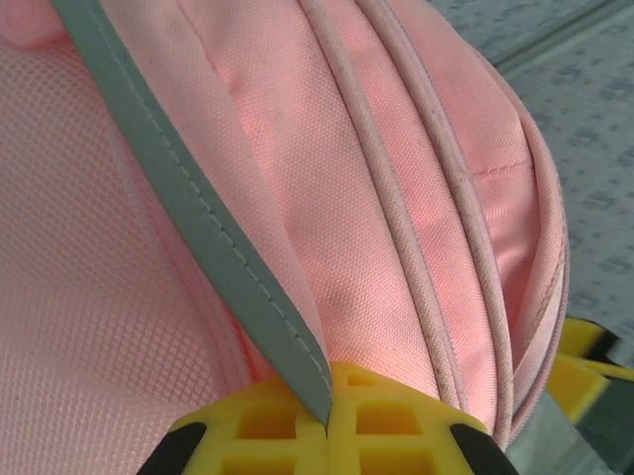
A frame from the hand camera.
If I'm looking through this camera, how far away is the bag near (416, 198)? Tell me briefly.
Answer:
11.4 centimeters.
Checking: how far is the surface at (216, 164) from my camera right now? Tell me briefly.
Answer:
Looks like 8.3 centimeters.
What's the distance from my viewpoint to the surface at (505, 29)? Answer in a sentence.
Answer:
Its depth is about 64.7 centimeters.
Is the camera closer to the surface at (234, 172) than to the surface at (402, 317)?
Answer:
yes
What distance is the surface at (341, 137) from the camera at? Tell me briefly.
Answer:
About 10.5 centimeters.
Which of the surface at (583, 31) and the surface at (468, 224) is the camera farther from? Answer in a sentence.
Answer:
My answer is the surface at (583, 31).
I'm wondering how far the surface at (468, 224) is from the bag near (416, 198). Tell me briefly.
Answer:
Around 1.9 centimeters.
